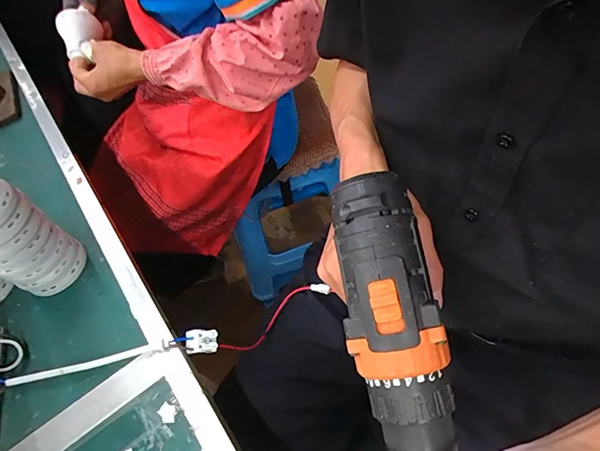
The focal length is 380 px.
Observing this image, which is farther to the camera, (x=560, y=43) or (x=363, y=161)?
(x=363, y=161)

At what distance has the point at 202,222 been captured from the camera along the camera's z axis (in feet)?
2.489

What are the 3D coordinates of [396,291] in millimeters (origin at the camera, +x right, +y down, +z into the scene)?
(51, 35, 201)

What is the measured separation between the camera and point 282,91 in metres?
0.576

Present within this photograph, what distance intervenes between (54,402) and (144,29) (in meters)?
0.621

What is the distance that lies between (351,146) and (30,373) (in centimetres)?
34.4

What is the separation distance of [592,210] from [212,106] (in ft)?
1.810

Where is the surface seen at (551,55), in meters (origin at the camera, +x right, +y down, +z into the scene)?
(0.126, -0.085, 0.190)

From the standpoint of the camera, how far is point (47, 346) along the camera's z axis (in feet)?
1.208

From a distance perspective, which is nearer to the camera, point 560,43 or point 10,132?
point 560,43

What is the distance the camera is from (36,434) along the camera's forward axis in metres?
0.322

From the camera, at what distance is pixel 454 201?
326 millimetres

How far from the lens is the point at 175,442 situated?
0.303 metres

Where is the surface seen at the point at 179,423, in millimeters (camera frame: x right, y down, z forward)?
(-98, 160, 309)

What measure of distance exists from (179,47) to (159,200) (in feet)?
0.883

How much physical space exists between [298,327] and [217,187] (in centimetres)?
34.6

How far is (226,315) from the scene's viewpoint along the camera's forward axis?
110.9cm

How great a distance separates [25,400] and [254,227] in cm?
59.3

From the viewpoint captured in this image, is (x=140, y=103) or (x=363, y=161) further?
(x=140, y=103)

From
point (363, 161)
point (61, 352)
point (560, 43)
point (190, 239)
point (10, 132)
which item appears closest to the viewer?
point (560, 43)

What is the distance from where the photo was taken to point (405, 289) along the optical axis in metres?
0.203

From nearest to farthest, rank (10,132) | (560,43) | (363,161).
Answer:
1. (560,43)
2. (363,161)
3. (10,132)

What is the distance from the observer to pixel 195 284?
116.3cm
